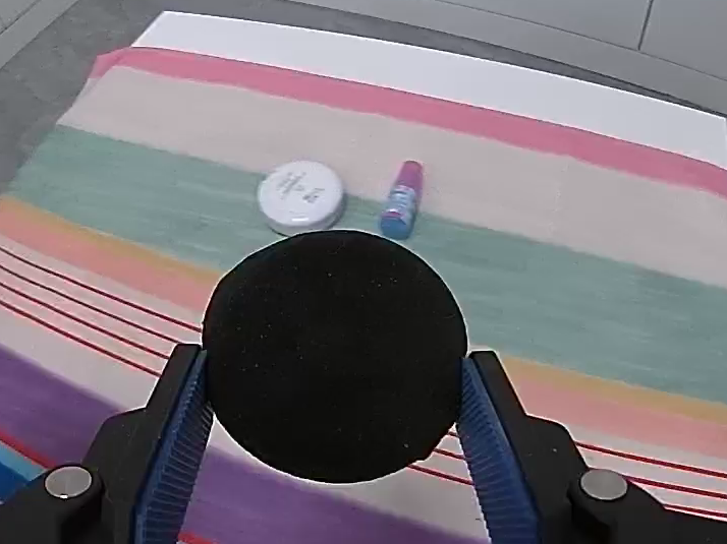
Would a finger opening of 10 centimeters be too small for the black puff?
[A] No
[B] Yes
[A] No
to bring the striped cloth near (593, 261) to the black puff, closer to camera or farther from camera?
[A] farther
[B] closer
[B] closer
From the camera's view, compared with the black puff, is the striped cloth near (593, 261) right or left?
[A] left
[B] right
[B] right
